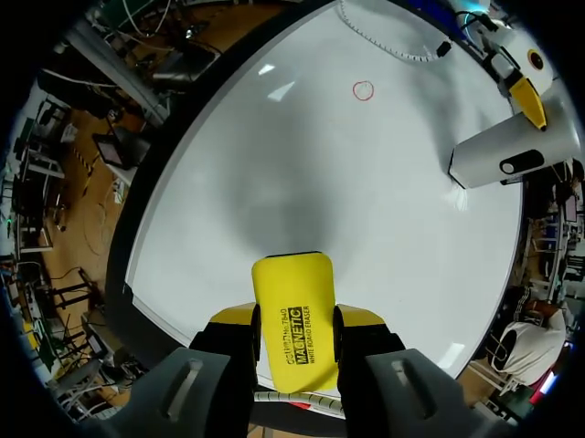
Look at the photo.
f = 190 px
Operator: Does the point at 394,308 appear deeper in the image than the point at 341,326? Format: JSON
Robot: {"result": true}
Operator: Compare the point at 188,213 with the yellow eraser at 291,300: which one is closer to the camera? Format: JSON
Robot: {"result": "yellow eraser at 291,300"}
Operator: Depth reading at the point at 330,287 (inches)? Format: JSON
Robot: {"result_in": 4}
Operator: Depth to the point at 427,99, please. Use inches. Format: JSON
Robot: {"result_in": 8}
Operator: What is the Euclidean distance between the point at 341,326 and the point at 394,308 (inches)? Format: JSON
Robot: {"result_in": 6}
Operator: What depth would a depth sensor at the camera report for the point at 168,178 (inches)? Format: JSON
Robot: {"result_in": 7}
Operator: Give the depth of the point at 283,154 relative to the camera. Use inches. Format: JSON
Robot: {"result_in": 7}
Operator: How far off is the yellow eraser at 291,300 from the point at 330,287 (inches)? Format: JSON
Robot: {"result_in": 1}
